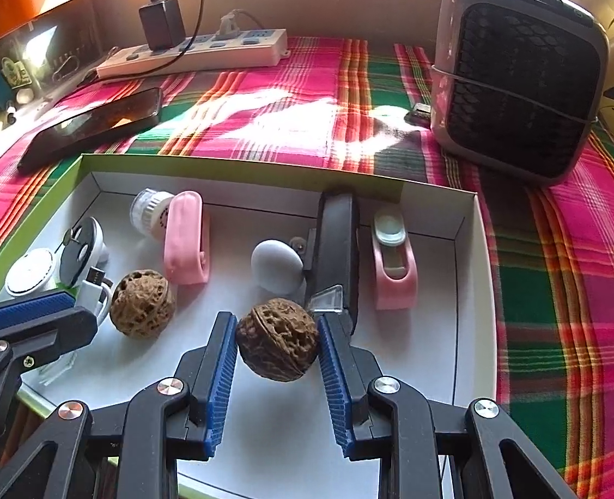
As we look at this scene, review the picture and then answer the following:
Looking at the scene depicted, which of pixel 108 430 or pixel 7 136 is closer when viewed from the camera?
pixel 108 430

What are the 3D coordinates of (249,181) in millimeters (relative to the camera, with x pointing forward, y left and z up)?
(174, 30, 36)

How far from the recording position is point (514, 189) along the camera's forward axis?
7.94 inches

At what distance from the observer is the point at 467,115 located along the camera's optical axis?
186mm

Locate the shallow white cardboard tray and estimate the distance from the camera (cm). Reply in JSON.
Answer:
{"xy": [466, 254], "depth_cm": 14.9}

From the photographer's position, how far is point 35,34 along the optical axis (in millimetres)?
307

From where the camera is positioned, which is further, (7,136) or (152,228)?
(7,136)

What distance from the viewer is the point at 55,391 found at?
0.121m

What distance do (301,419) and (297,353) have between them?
1.43 inches

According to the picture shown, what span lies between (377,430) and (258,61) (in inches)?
14.26

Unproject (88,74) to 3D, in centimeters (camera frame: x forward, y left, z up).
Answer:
(39.1, 33.7, 27.5)

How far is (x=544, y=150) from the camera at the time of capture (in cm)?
17.2

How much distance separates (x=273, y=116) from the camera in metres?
0.258

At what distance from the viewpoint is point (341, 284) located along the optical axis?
0.130m

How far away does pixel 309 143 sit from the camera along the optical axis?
23.2 cm

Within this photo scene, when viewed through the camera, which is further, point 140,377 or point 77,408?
point 140,377

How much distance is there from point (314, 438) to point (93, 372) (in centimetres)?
10.7

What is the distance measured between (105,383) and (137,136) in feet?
0.697
